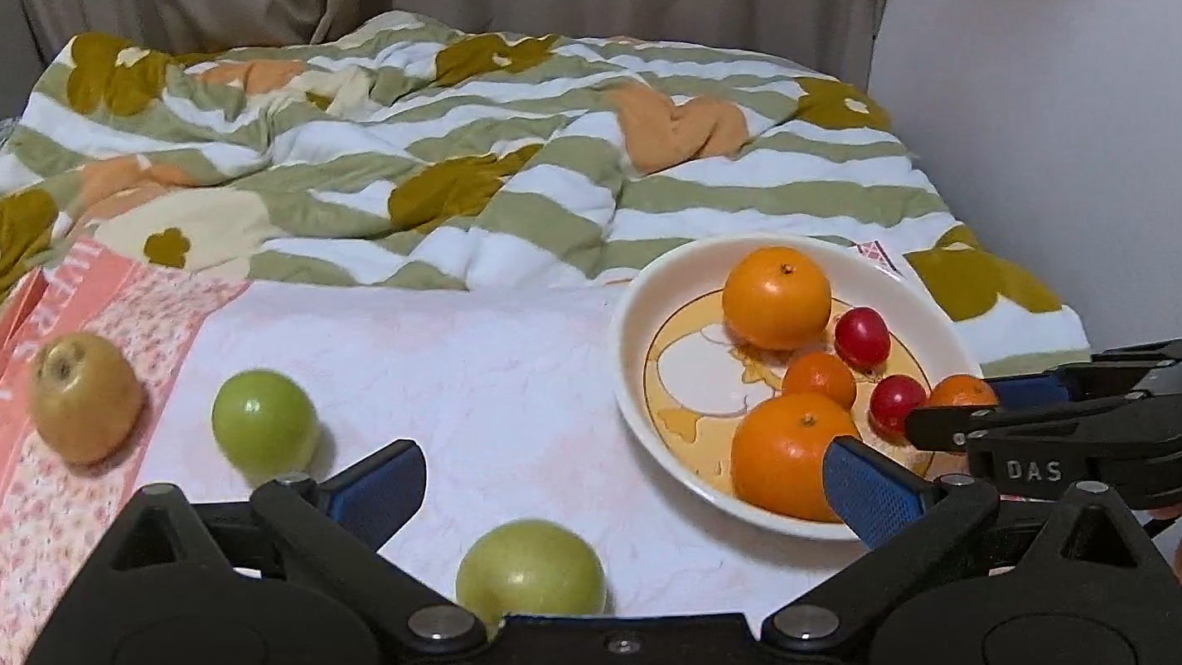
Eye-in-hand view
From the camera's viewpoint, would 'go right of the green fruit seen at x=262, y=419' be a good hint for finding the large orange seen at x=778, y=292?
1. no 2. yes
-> 2
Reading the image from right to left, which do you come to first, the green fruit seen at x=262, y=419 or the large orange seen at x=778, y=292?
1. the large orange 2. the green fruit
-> 1
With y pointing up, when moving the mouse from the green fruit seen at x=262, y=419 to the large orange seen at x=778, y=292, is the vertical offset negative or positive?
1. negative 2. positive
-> 2
